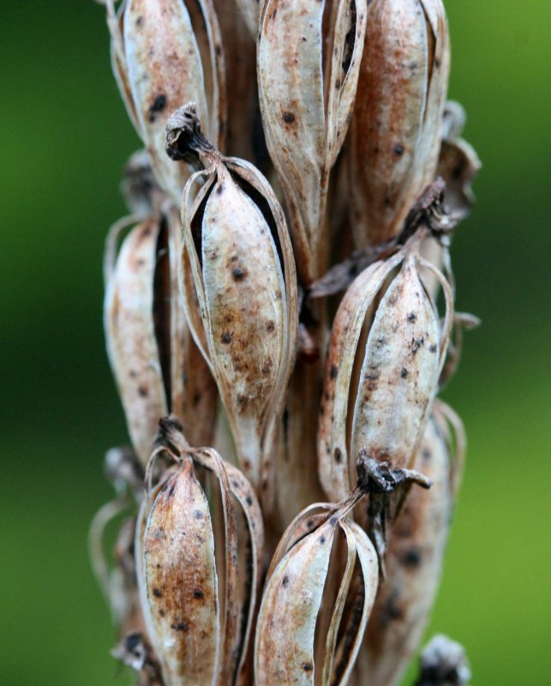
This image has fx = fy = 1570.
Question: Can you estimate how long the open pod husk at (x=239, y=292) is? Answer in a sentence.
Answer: It's about 0.9 inches long.

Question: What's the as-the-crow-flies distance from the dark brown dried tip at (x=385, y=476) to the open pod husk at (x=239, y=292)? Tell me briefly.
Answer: Looks like 0.5 inches.

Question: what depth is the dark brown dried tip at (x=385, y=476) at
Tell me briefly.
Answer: 3.4 inches, roughly.

